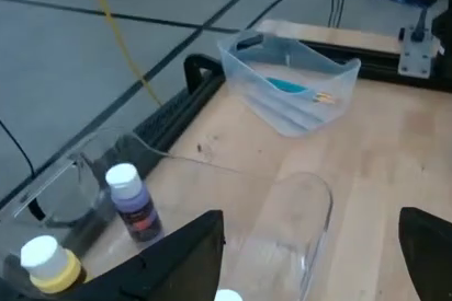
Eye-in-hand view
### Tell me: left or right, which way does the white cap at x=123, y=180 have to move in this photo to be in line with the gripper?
right

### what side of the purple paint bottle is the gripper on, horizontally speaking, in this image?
right

